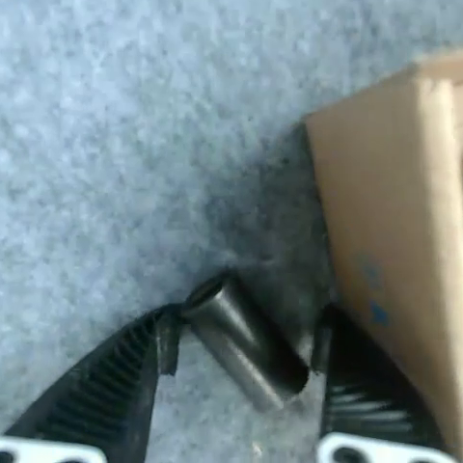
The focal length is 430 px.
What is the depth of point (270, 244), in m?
0.117
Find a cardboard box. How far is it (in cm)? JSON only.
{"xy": [385, 213], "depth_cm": 8.1}
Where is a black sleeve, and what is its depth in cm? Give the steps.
Location: (250, 348)
Endpoints: (201, 287), (290, 397)
Size in pixels = √((290 - 201)² + (397 - 287)²) = 141 px
True size ≈ 3.4 cm
Distance = focal length · true size / size in pixels = 430 · 3.4 / 141 = 10.4 cm
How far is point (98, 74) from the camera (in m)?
0.106
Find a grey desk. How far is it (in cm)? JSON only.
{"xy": [43, 145], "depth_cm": 10.7}
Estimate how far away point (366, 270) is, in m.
0.098
